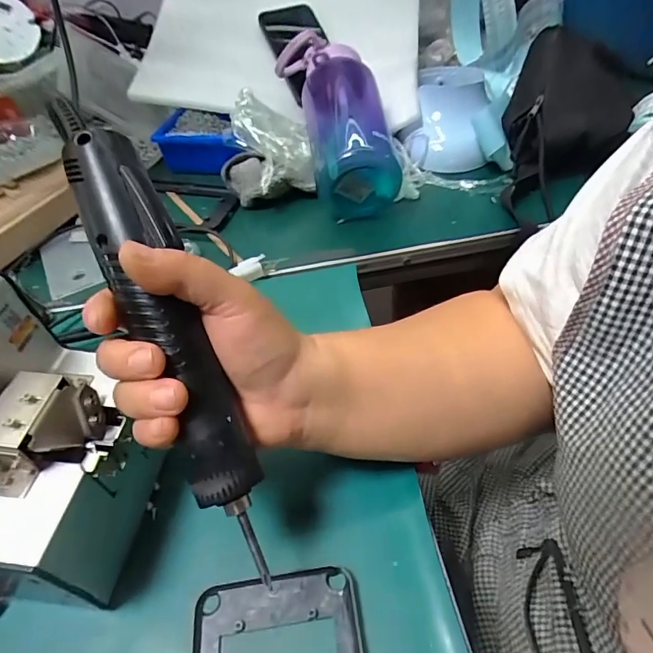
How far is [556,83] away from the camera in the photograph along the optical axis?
0.476 m

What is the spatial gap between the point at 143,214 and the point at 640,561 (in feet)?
0.911

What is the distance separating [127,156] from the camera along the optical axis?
0.778ft

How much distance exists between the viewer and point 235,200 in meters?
0.533

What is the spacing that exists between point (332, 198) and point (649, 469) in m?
0.361

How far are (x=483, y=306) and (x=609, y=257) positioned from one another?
0.132 metres

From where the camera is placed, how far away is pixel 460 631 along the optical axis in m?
0.240

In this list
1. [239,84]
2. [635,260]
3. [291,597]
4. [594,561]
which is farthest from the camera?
[239,84]

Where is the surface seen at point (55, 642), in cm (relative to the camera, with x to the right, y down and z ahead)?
(-15.0, 17.5, 25.3)

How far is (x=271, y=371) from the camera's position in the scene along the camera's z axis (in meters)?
0.231

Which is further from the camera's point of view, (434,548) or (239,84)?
(239,84)

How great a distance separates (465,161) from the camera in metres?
0.552

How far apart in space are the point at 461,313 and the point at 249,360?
0.554 feet

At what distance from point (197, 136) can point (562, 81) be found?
41.6 centimetres

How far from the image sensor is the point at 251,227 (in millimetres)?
506

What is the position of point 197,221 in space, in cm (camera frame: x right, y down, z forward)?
(-14.8, -12.0, 52.3)

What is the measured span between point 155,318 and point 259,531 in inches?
5.66

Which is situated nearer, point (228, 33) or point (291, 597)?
point (291, 597)

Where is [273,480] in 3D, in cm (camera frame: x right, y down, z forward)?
(-3.4, 9.8, 29.1)

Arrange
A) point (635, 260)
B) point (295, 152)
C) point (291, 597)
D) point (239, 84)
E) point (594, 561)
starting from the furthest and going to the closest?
point (239, 84)
point (295, 152)
point (291, 597)
point (594, 561)
point (635, 260)

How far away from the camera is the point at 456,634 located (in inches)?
9.43

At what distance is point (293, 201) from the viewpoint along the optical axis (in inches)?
20.94

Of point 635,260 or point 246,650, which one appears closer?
point 635,260
